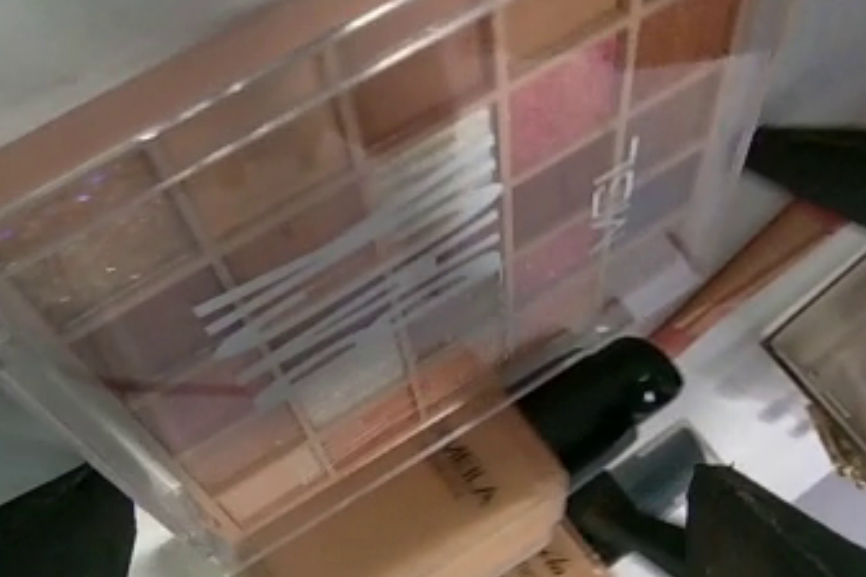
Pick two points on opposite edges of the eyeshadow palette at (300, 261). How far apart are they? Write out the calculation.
Real size ≈ 11.7 cm
Edges: (29, 404), (787, 7)
Size in the image = √((787 - 29)² + (404 - 7)²) = 856 px
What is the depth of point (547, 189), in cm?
14.4
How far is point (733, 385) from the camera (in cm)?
33.0
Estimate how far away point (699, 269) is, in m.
0.211
